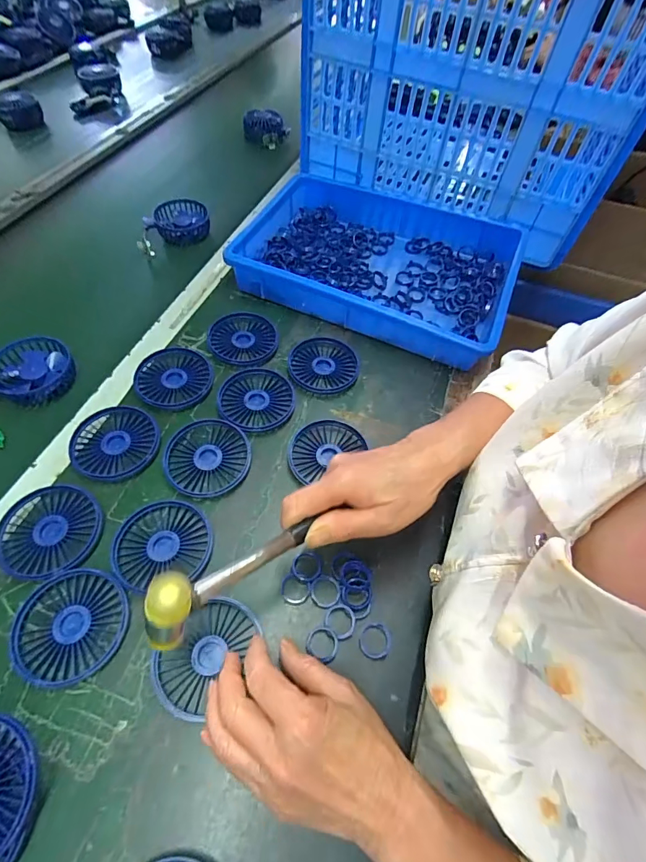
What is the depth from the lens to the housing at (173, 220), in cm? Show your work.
Edges: (144, 222), (210, 222)
Real size across the line of sight ≈ 10.9 cm
Size in pixels = 210 - 144 = 66 px
Focal length ≈ 420 px
Depth = focal length × real size / size in pixels = 420 × 10.9 / 66 = 69.4 cm
